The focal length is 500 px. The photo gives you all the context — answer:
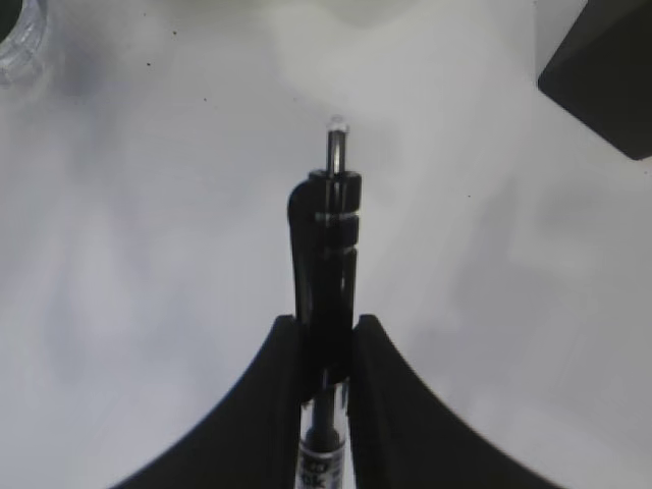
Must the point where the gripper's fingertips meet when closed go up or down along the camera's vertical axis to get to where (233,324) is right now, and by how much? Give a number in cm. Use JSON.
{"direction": "down", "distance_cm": 2.3}

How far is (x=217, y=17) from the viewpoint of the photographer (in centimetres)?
26.1

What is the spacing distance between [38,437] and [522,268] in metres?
0.248

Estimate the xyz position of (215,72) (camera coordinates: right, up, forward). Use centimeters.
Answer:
(-5.8, 7.8, 25.7)

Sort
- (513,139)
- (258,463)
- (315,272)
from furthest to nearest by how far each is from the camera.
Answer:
(513,139) → (315,272) → (258,463)

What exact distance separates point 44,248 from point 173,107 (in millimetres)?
91

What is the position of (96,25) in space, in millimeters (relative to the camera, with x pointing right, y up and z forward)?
(-116, 100, 252)

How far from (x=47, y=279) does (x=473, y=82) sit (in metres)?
0.239

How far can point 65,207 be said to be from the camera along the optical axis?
0.241 meters

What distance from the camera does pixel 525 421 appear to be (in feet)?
0.843

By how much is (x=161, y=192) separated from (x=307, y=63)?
0.101m

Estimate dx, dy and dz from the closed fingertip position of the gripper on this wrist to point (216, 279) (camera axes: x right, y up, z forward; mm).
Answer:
(-54, -1, 124)

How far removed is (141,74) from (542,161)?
21.6cm

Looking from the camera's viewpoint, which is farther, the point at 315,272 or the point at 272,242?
the point at 272,242

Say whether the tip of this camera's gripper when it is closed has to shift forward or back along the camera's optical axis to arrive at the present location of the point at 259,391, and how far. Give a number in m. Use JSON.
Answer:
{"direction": "back", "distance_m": 0.038}

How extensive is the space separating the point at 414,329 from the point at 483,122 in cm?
11.8

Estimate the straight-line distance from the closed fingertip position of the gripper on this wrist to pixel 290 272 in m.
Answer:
0.131

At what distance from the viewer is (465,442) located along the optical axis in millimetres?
69

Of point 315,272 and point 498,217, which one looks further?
point 498,217

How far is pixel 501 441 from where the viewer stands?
25.4cm

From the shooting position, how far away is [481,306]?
0.261 meters

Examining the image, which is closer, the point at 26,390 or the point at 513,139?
the point at 26,390

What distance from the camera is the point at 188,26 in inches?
10.17

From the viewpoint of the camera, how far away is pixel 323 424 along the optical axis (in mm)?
113

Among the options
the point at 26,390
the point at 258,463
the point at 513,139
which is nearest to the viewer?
the point at 258,463

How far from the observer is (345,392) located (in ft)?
0.371

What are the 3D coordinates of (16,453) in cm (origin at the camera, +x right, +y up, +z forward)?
(-14.0, -10.3, 22.6)
